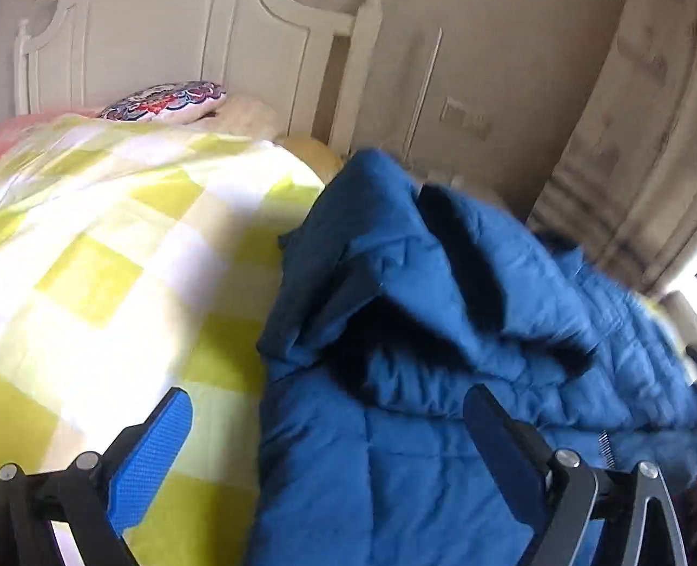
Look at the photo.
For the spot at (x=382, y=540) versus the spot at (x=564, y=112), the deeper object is the spot at (x=564, y=112).
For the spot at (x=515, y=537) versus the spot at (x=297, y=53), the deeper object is the spot at (x=297, y=53).
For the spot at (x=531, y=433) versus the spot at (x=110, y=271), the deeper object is the spot at (x=110, y=271).
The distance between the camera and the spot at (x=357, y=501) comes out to 12.4 centimetres.
